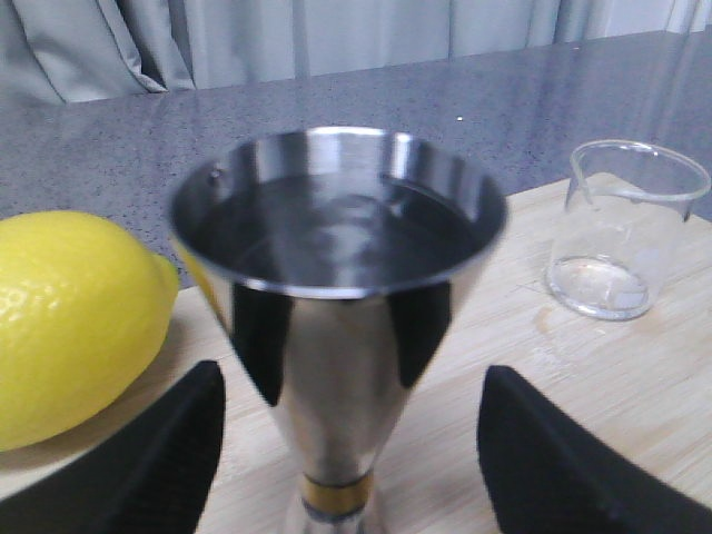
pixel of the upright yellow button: no upright yellow button in this image
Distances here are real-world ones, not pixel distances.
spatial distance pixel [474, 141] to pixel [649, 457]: 11.7 inches
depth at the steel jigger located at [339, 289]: 2.4 inches
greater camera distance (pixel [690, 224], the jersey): not in frame
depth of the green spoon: not visible
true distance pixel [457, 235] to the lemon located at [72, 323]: 4.6 inches
